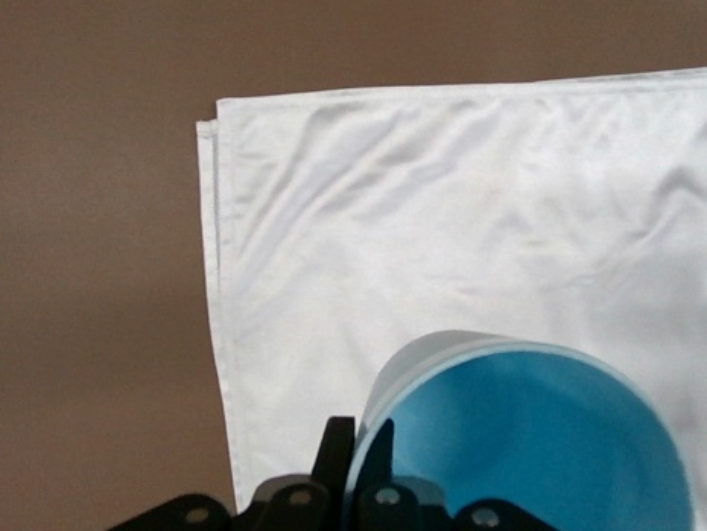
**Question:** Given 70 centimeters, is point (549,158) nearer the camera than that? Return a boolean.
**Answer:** true

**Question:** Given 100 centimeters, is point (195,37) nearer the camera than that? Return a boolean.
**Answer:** true

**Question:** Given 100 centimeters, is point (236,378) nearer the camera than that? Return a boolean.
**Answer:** true

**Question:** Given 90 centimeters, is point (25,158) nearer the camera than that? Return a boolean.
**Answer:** true

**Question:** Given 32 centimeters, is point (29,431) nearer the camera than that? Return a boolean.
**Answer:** false

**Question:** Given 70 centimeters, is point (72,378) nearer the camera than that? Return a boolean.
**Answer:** true

